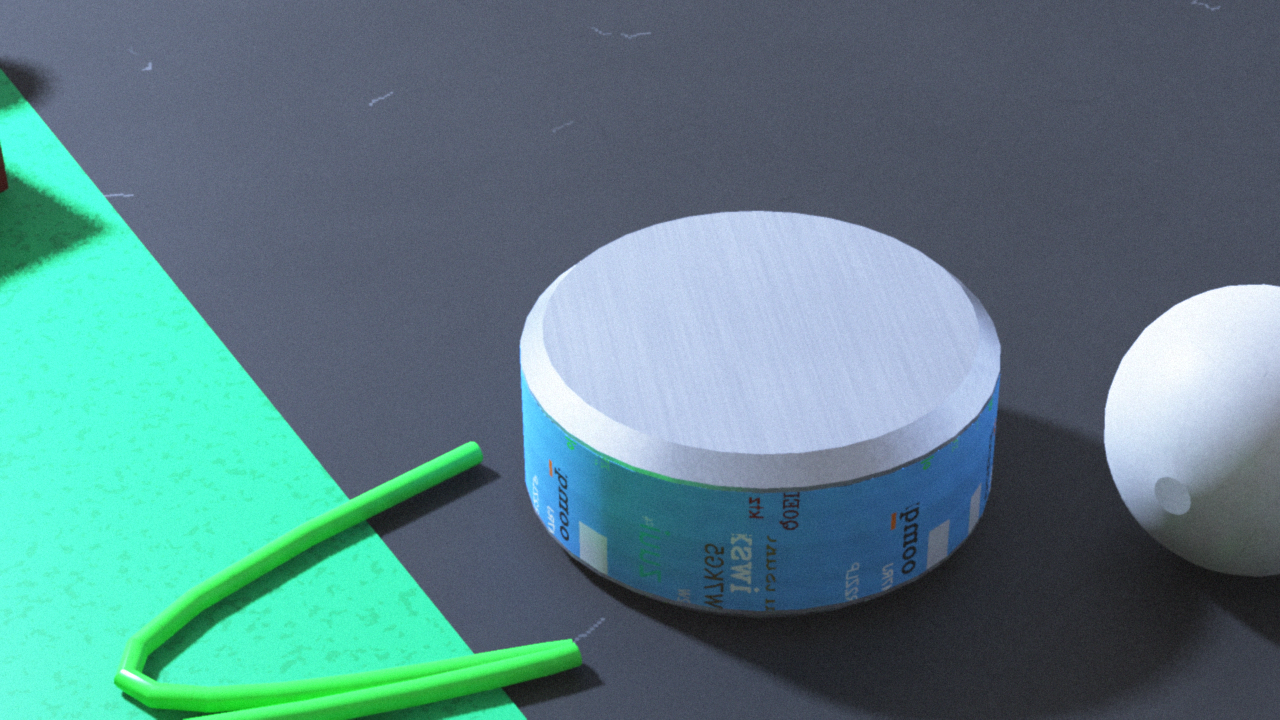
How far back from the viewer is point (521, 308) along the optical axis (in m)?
0.526

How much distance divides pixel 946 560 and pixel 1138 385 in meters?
0.048

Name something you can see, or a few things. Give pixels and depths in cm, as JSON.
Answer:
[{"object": "can", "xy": [759, 413], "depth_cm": 43.6}]

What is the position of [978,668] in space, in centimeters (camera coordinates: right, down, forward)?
(5.7, 5.2, 43.5)

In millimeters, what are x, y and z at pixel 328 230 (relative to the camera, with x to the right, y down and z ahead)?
(-66, -28, 552)

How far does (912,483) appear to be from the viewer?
1.424ft

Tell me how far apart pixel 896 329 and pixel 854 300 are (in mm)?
12

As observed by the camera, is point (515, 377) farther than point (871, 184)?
No

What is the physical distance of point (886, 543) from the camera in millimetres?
438

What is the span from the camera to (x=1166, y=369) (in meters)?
0.433

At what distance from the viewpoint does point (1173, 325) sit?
439 mm

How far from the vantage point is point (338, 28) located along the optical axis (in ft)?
2.063

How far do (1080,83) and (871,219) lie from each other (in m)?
0.080

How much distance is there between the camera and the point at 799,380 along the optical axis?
17.46 inches

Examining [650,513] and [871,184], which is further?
[871,184]

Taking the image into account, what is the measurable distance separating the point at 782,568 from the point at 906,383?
0.038 metres

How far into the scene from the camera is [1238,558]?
1.427 ft
